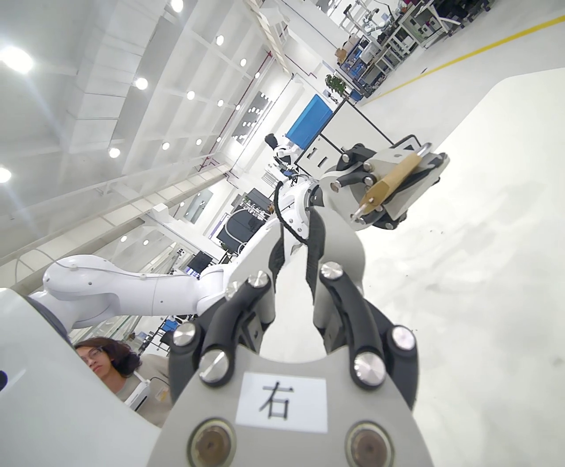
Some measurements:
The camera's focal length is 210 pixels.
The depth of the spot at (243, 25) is 15 feet.
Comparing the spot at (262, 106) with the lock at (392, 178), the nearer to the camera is the lock at (392, 178).
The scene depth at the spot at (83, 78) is 8 feet.
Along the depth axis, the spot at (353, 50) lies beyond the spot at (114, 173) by 2 feet.
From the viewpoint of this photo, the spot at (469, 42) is 7 feet away.
